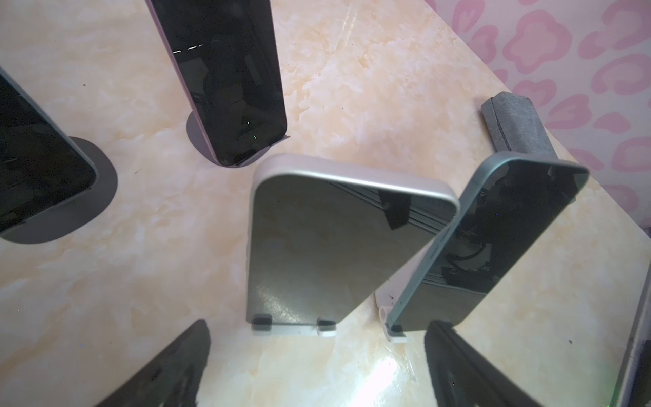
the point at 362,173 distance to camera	2.7 in
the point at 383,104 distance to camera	12.1 in
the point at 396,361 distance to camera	7.8 in
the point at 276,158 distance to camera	2.6 in
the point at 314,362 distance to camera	7.2 in
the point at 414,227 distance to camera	3.3 in
